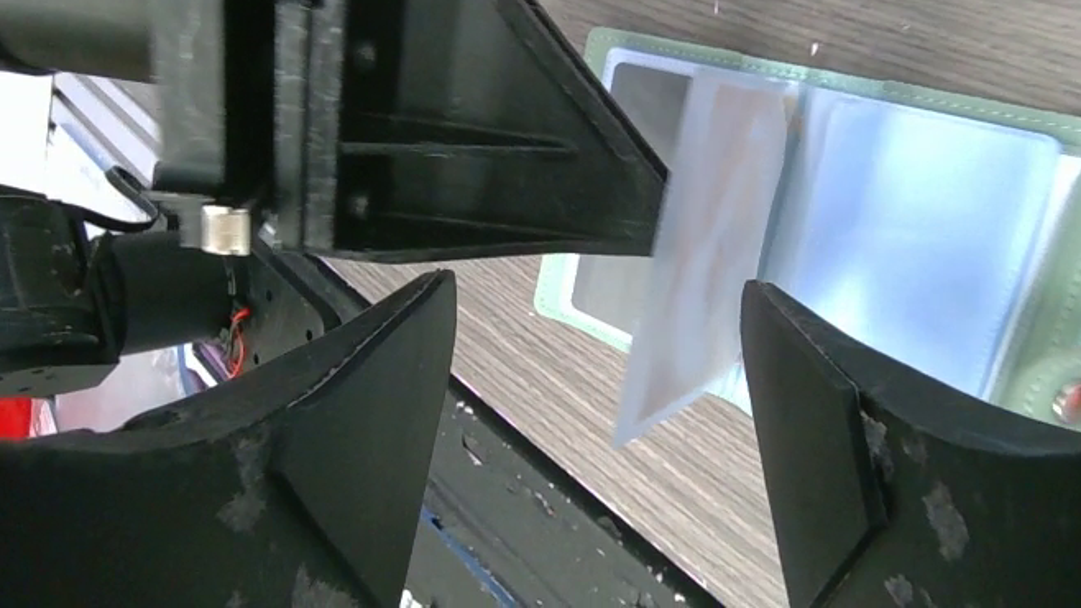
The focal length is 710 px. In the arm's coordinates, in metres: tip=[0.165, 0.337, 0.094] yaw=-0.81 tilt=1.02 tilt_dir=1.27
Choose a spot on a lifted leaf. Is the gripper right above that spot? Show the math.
Lifted leaf: at (710, 247)
Spot straight below the gripper: (668, 282)
Error right in the image ≈ 0.005 m
Error up in the image ≈ 0.009 m
Image right, in the arm's axes = (cos(yaw), sin(yaw)) = (cos(-0.81), sin(-0.81)) = (0.689, -0.724)
Image up, in the arm's axes = (-sin(yaw), cos(yaw)) = (0.724, 0.689)
Move = error right * image right + error up * image up = 0.005 * (0.689, -0.724) + 0.009 * (0.724, 0.689) = (0.010, 0.003) m
New position = tip + move = (0.165, 0.337) + (0.010, 0.003) = (0.175, 0.340) m
Distance to move = sqrt(0.010^2 + 0.003^2) = 0.010 m
Lined up (within 0.02 m)? 0.010 < 0.02, so yes
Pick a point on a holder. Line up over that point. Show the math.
Holder: at (924, 214)
Spot straight below the gripper: (668, 282)
Error right in the image ≈ 0.047 m
Error up in the image ≈ 0.017 m
Image right, in the arm's axes = (cos(yaw), sin(yaw)) = (cos(-0.81), sin(-0.81)) = (0.689, -0.724)
Image up, in the arm's axes = (-sin(yaw), cos(yaw)) = (0.724, 0.689)
Move = error right * image right + error up * image up = 0.047 * (0.689, -0.724) + 0.017 * (0.724, 0.689) = (0.045, -0.022) m
New position = tip + move = (0.165, 0.337) + (0.045, -0.022) = (0.210, 0.315) m
Distance to move = sqrt(0.045^2 + (-0.022)^2) = 0.050 m
Lined up before moving (within 0.02 m)? 0.050 >= 0.02, so no
